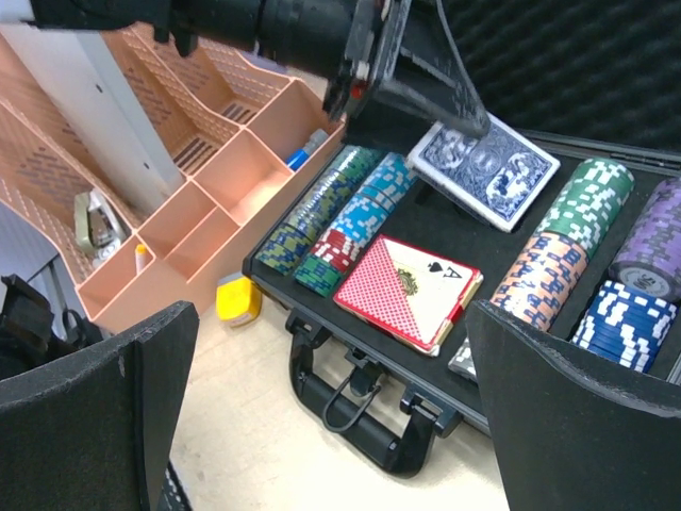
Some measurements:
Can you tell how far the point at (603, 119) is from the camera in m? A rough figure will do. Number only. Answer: 0.34
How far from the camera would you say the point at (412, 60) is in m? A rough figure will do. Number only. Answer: 0.27
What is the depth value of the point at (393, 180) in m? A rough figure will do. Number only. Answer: 0.39
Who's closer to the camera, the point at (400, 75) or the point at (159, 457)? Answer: point at (159, 457)
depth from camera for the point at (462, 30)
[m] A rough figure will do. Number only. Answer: 0.40
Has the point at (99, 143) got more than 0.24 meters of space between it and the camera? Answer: yes
